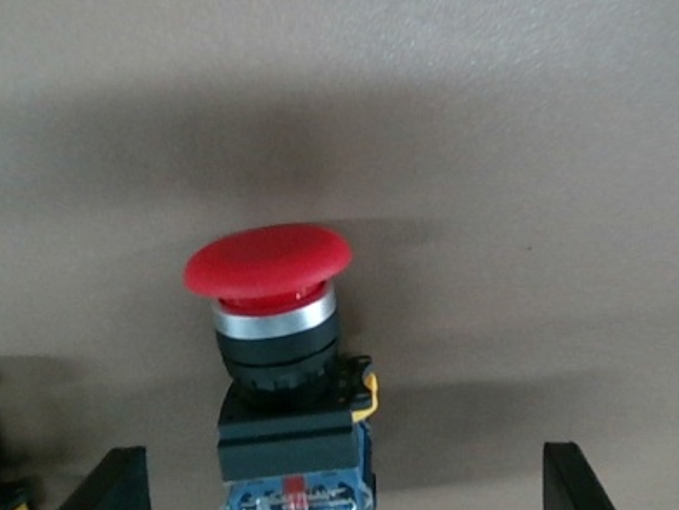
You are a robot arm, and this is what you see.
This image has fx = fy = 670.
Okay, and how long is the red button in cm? 3.9 cm
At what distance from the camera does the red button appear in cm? 15.6 cm
